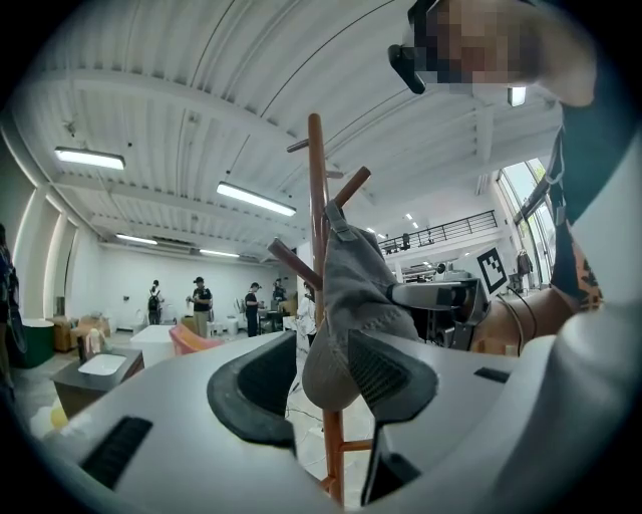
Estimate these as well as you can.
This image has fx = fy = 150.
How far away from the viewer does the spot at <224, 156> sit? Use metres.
roughly 1.465 metres

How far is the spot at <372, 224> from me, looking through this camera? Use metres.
roughly 3.192 metres

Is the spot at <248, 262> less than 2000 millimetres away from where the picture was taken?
no

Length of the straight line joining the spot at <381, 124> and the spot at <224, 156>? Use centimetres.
roughly 187.1 centimetres

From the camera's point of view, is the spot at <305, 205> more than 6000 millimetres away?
no

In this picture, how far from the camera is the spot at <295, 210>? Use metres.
roughly 2.320 metres

